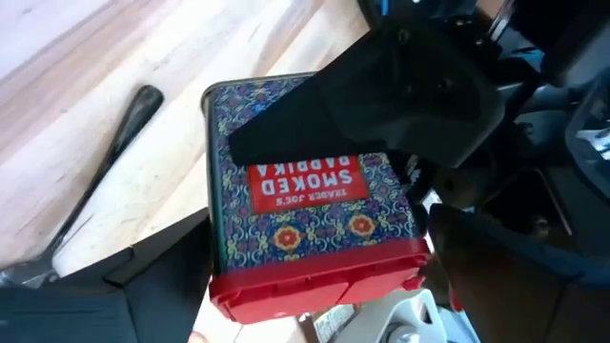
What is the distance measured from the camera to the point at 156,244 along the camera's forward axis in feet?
0.248

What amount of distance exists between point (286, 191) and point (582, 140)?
0.115 metres

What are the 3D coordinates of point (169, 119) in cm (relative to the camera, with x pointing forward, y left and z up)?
(24.7, 10.7, 4.0)

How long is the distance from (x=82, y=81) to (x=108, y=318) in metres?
0.207

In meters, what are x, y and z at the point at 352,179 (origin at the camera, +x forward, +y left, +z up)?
(0.098, -0.015, -0.003)

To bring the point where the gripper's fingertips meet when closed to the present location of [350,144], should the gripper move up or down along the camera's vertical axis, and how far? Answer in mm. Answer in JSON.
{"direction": "up", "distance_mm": 26}

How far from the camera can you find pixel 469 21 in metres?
0.096

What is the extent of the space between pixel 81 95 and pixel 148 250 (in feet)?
0.611

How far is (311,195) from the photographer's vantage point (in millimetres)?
95

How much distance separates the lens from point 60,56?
0.648ft

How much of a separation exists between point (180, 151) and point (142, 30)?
96 mm

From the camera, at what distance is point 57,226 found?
0.638ft

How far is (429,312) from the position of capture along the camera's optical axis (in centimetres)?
44.0

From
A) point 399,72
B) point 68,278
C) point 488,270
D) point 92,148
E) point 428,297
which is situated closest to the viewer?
point 68,278

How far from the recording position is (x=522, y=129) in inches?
4.40

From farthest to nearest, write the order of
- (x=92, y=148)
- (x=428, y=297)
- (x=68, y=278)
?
(x=428, y=297)
(x=92, y=148)
(x=68, y=278)

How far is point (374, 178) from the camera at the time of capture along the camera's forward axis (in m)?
0.099

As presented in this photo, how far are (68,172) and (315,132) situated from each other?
0.611 ft

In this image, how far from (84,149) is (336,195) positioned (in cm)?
19.3

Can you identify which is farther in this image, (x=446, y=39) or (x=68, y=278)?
(x=446, y=39)

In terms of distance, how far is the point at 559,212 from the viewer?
0.345 feet

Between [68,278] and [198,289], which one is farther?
[198,289]

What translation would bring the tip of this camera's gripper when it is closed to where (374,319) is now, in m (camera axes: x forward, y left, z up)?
(0.277, -0.078, -0.170)

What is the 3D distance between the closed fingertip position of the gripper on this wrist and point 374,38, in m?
0.067

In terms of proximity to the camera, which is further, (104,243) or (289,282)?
(104,243)

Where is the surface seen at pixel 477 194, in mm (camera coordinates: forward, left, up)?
(127, -71, -11)

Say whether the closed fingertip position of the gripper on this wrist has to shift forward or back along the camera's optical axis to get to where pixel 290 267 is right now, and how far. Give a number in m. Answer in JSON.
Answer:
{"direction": "back", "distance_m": 0.023}
